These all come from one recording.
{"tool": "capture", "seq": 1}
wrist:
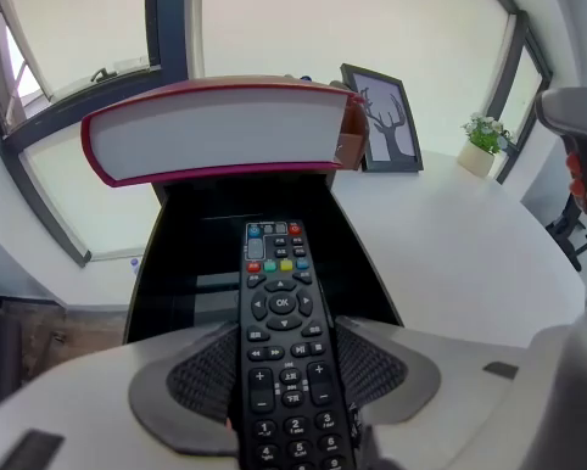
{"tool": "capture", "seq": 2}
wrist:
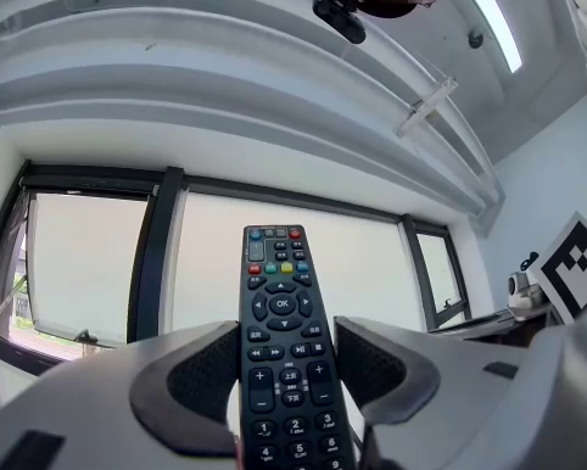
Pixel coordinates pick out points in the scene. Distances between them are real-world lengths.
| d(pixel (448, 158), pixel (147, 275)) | 187.8 centimetres. |
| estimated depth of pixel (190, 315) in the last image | 61.8 centimetres. |
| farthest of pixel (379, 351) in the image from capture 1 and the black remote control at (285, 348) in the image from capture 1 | The black remote control at (285, 348) in the image from capture 1. |
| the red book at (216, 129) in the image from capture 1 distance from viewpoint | 9.2 centimetres. |
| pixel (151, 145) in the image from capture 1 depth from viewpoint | 8.6 centimetres. |
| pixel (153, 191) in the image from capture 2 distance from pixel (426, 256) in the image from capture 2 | 199.6 centimetres. |
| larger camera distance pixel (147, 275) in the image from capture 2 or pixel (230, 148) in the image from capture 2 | Pixel (230, 148) in the image from capture 2. |
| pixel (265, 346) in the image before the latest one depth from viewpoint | 8.4 centimetres. |
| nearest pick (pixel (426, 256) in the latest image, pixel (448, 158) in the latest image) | Pixel (448, 158) in the latest image. |
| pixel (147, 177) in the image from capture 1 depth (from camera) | 9.9 centimetres. |
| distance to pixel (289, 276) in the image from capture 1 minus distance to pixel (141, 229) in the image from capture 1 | -63.7 centimetres. |
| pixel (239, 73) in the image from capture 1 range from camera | 47.0 centimetres. |
